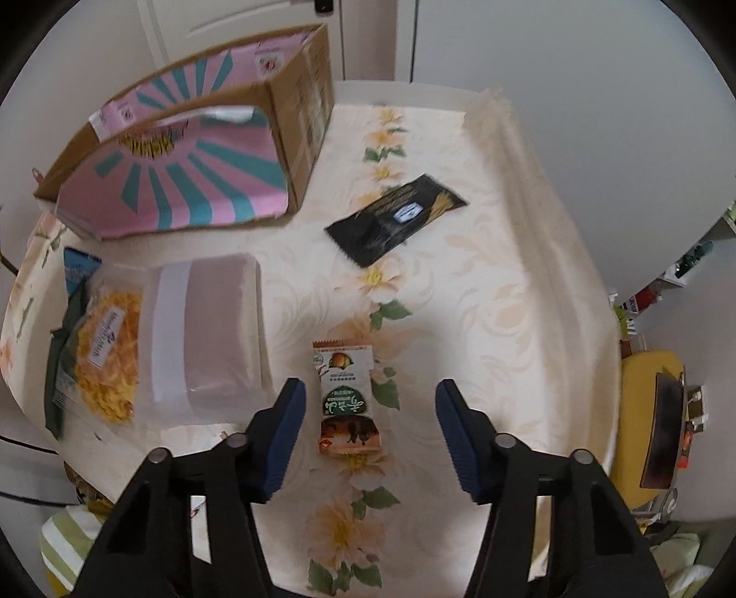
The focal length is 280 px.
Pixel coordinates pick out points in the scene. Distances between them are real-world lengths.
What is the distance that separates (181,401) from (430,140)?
0.905 ft

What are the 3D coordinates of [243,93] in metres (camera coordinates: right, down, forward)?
(-0.060, -0.105, 0.093)

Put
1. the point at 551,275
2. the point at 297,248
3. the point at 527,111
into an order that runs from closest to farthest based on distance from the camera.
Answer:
1. the point at 551,275
2. the point at 297,248
3. the point at 527,111

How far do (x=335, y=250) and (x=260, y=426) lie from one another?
118mm

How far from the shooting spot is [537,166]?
0.453ft

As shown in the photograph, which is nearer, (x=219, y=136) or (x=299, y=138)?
(x=219, y=136)

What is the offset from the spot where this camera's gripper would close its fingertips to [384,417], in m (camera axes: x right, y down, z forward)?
(0.007, 0.014, 0.001)

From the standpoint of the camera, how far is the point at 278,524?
105 millimetres

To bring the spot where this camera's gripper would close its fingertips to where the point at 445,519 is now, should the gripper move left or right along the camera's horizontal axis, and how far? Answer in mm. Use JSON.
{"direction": "right", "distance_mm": 36}

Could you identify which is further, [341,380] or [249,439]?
[341,380]

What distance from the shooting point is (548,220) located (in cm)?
13.3

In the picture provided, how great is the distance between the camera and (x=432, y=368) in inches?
5.51

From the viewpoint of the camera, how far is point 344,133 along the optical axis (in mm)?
231

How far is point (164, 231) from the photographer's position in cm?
18.3

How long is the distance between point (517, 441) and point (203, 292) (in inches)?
5.73

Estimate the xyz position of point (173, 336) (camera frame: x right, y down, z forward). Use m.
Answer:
(-0.089, 0.010, 0.106)

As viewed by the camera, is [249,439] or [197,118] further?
[197,118]

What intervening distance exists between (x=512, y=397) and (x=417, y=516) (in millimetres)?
78

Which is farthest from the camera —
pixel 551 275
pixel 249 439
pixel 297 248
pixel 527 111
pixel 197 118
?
pixel 527 111

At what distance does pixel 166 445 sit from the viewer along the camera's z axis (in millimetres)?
118

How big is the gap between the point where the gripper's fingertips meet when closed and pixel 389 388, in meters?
0.012

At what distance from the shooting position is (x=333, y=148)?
0.219 meters

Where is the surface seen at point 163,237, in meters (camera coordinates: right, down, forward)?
(-0.169, -0.063, 0.181)

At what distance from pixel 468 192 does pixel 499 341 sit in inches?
4.73

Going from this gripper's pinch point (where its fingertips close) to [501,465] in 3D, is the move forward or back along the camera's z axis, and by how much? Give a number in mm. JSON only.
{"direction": "back", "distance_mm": 62}

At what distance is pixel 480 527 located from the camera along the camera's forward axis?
10.4 centimetres

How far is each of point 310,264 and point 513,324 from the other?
0.126m
